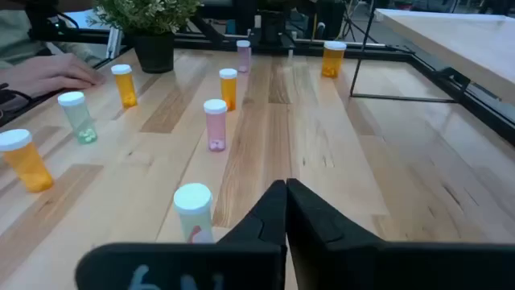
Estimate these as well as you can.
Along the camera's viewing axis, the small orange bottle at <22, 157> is 24 centimetres out.
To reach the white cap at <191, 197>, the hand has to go left.
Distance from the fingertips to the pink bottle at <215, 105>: 21 centimetres.
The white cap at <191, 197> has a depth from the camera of 19 centimetres.
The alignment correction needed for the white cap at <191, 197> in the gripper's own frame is 6 centimetres to the left and 4 centimetres down.
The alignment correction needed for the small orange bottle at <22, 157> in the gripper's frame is 23 centimetres to the left and 4 centimetres down.
